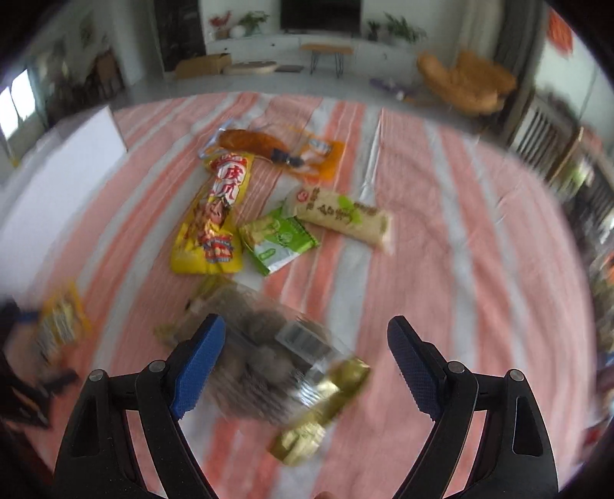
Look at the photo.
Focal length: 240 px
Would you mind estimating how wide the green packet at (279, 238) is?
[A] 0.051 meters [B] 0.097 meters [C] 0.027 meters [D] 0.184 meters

A

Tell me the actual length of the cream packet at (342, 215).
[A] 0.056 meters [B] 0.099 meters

B

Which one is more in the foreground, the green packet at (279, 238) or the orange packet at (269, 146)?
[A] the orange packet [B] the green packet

B

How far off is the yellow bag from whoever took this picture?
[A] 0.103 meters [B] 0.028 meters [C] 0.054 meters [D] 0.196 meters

D

